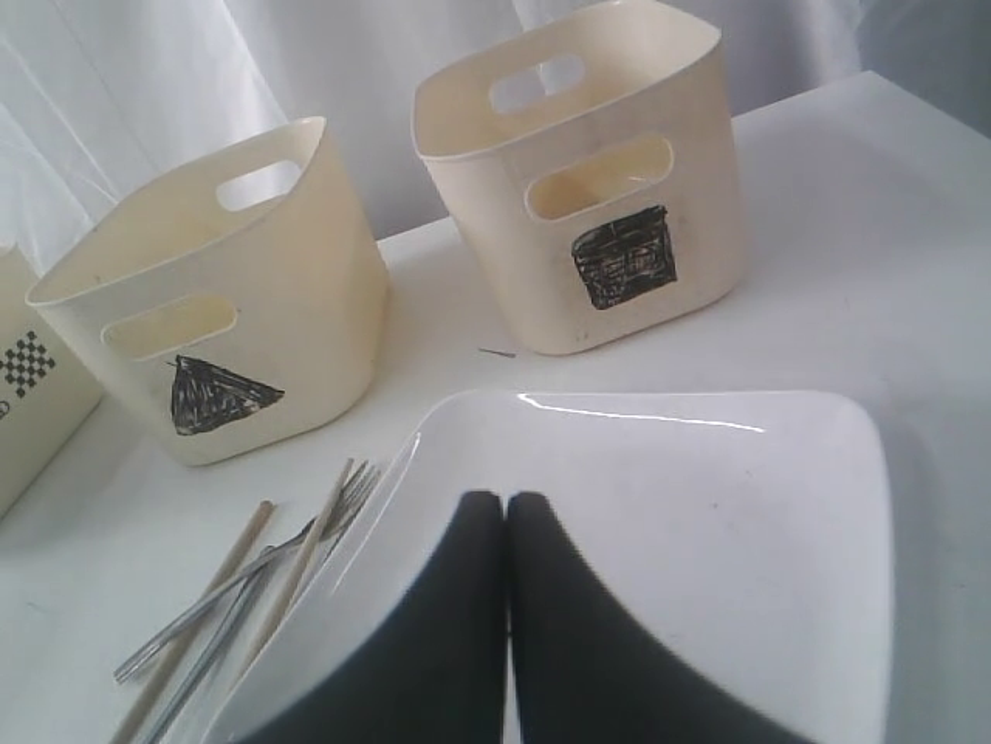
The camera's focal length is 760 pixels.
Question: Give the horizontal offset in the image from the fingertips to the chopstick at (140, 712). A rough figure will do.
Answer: Best guess: 16cm to the left.

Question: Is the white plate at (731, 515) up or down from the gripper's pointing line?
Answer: Move down.

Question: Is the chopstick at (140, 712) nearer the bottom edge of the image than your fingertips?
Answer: Yes.

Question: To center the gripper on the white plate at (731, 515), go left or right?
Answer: Right, no doubt.

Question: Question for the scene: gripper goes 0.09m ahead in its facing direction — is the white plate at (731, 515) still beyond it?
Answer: yes

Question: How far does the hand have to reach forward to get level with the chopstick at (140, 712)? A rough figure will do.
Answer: The chopstick at (140, 712): 18cm.

